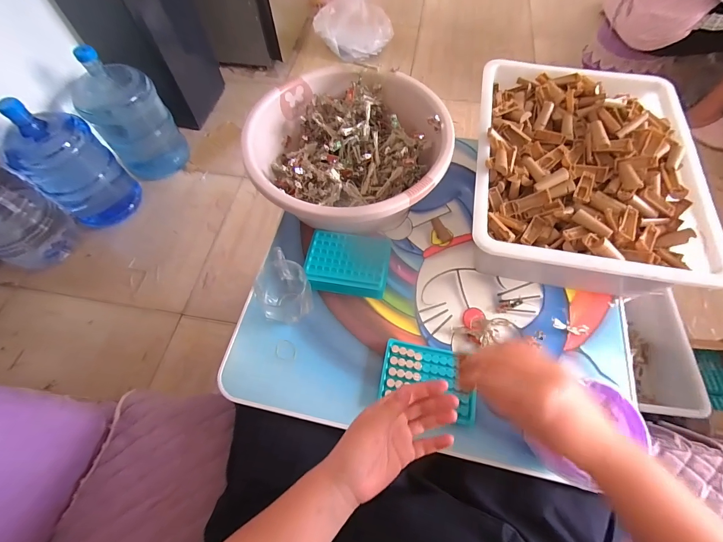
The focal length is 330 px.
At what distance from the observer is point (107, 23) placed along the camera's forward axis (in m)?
1.08

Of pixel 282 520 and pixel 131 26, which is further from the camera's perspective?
pixel 131 26

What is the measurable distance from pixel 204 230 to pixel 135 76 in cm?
57.0

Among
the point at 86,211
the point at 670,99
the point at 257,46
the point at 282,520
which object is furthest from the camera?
the point at 257,46

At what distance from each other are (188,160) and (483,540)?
4.977 ft

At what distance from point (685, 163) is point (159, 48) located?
1530 mm

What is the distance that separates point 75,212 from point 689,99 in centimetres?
255.6

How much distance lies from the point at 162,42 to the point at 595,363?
162.4cm

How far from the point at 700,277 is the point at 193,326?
1142 mm

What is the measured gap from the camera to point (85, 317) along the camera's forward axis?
100.7 centimetres

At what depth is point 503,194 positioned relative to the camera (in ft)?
1.67

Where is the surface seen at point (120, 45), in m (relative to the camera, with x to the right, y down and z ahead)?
(-0.810, -0.758, 1.123)

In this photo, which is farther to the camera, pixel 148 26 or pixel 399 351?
pixel 148 26

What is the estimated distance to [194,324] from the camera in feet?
3.39

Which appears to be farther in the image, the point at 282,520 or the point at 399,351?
the point at 399,351

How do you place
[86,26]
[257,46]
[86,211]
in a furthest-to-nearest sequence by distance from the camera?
[257,46] > [86,211] > [86,26]

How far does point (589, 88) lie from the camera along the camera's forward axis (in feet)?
1.88

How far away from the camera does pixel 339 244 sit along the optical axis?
54.4 cm

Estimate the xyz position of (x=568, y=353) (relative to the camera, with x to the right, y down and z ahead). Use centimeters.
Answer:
(31.4, 12.4, 50.4)

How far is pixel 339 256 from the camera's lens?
53.2 centimetres

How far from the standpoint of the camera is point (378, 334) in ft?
1.69

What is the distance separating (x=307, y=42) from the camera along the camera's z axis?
1646 millimetres

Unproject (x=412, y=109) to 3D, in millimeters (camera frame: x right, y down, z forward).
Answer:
(93, -291, 601)
